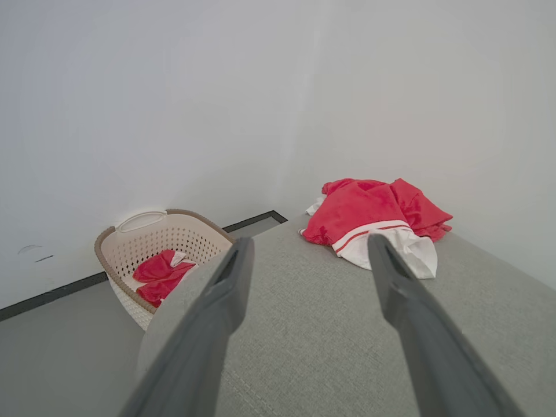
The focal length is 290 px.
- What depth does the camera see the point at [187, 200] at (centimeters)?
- The point at [187, 200] sits about 76.7cm away.
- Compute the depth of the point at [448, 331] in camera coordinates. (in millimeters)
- It's about 58mm away.
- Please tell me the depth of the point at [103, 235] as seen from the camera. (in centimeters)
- Somewhere near 62.5cm.
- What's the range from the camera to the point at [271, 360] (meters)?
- Approximately 0.271m.
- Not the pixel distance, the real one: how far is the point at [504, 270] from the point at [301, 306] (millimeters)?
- Close to 355mm.
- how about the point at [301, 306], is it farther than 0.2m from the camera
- yes
